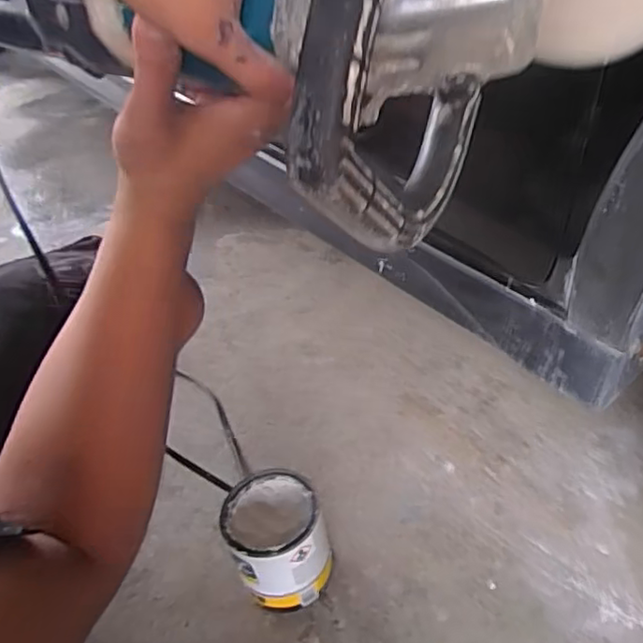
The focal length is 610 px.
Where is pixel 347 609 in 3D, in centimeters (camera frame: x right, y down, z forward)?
(3.3, 31.5, 66.1)

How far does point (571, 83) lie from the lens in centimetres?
51.2

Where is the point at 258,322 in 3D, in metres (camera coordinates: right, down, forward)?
(-0.091, 0.004, 1.027)

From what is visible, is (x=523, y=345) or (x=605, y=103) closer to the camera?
(x=605, y=103)

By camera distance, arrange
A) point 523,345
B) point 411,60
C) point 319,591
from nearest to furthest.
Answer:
1. point 411,60
2. point 523,345
3. point 319,591

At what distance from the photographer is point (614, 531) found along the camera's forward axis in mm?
671

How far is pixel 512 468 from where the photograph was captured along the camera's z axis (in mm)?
757

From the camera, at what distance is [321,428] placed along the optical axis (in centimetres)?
84.8

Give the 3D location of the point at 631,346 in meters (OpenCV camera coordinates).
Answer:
(0.277, 0.023, 0.509)

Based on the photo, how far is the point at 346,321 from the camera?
1.002 m

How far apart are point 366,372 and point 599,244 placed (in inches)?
20.27

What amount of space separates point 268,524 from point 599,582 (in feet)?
1.217

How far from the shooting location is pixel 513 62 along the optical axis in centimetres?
29.4

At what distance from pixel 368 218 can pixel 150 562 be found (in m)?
0.587

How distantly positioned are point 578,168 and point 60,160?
1271 millimetres

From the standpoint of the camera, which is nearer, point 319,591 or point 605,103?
point 605,103

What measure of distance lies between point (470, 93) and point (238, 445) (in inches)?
23.40

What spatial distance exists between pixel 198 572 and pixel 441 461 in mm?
315

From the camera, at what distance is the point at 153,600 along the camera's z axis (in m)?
0.703

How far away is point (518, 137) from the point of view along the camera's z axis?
1.834 feet

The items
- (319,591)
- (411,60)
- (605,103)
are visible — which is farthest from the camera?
(319,591)

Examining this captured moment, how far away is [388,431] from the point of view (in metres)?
0.830

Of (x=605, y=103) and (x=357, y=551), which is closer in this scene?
(x=605, y=103)
